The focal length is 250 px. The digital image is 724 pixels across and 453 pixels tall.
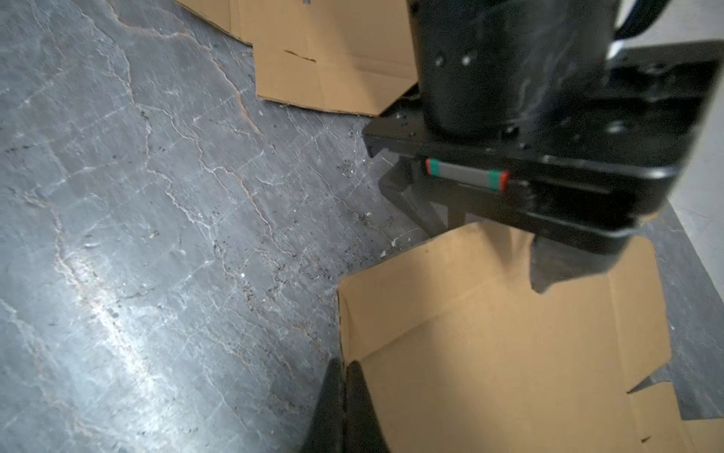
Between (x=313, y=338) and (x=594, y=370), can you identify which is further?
(x=594, y=370)

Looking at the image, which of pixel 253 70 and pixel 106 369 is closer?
pixel 106 369

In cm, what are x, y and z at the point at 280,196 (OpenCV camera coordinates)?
(-4.5, -1.9, 17.2)

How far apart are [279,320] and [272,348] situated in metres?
0.015

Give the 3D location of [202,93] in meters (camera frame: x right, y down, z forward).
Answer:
(-0.095, -0.083, 0.168)

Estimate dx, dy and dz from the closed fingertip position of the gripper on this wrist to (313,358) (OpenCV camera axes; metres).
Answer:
(-0.019, 0.026, 0.065)

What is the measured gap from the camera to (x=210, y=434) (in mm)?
134

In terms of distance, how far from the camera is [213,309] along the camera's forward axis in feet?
0.478

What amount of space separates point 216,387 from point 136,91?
17.0 centimetres

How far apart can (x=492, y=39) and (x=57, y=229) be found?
0.660 ft

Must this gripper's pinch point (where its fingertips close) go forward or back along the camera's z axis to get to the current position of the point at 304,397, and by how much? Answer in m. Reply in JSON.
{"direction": "forward", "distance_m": 0.059}

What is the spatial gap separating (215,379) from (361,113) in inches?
7.70

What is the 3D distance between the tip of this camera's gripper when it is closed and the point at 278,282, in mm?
81

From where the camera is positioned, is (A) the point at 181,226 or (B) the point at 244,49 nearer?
(A) the point at 181,226

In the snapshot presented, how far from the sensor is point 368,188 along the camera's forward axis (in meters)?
0.197

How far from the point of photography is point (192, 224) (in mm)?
151

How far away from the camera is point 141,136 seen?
150mm

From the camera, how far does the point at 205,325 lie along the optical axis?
14.3 centimetres

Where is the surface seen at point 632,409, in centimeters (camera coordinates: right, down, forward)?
(22.6, 13.4, 20.0)

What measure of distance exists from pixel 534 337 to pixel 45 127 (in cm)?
30.8

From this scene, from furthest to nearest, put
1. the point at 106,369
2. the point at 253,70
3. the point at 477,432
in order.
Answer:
the point at 253,70 > the point at 477,432 > the point at 106,369

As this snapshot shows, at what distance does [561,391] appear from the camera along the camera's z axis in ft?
0.558

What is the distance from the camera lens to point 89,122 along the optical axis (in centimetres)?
14.3

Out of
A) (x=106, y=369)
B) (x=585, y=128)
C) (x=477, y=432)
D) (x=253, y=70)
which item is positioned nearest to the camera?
(x=585, y=128)

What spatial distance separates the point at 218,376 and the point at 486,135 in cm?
16.7

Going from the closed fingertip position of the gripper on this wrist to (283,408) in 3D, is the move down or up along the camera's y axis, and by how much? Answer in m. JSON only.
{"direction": "down", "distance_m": 0.048}

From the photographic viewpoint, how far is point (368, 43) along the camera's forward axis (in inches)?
8.90
